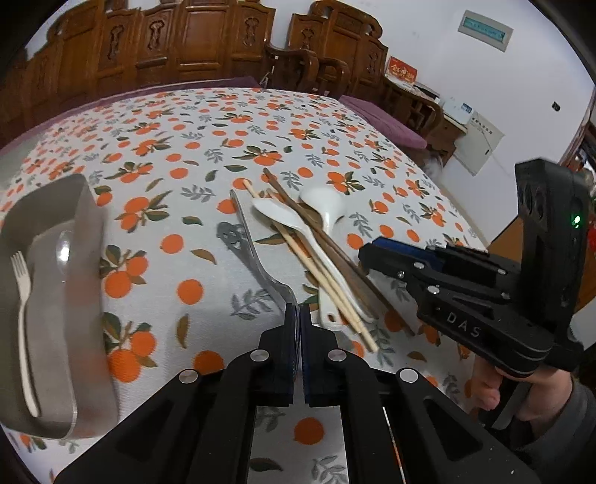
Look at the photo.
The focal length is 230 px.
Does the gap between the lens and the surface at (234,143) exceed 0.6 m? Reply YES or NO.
NO.
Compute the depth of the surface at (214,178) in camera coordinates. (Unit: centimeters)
23.6 cm.
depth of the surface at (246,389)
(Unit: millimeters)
61 mm.
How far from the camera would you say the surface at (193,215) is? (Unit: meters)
0.199 m.
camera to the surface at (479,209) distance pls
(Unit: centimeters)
126.2 cm.
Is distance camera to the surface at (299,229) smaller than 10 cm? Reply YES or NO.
NO.
